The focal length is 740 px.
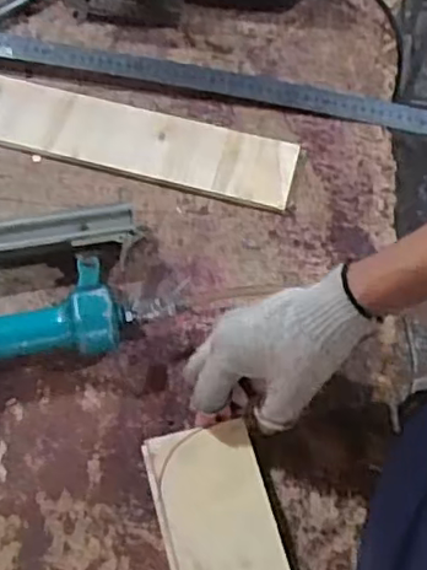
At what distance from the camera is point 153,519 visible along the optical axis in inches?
22.48

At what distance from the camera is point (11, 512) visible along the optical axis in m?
0.569

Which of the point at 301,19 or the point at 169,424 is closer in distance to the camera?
the point at 169,424

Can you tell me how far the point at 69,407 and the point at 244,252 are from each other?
0.690ft

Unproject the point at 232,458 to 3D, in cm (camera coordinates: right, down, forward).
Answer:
(1.4, 13.5, 58.0)

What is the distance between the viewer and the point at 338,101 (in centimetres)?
75.9

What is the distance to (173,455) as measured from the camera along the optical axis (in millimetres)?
575

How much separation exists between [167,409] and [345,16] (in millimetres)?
494

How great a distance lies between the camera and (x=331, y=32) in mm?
812

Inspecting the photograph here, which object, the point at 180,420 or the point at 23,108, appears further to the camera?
the point at 23,108

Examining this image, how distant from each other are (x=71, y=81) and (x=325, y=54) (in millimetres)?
274

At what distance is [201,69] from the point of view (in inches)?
29.91

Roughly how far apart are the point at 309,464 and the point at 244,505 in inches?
2.57

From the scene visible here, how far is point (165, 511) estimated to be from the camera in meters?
0.558

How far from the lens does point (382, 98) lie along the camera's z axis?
2.532 feet

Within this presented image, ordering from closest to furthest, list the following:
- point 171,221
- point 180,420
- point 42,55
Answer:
1. point 180,420
2. point 171,221
3. point 42,55

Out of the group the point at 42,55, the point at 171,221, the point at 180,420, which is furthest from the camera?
the point at 42,55

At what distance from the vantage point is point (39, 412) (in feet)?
1.992

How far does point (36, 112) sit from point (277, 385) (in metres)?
0.392

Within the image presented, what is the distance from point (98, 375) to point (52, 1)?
45.4 cm

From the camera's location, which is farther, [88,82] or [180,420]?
[88,82]

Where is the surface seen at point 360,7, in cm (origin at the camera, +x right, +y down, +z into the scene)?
(16.5, -31.2, 83.2)

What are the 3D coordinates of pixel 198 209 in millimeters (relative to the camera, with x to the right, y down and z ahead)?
(-15, -73, 705)
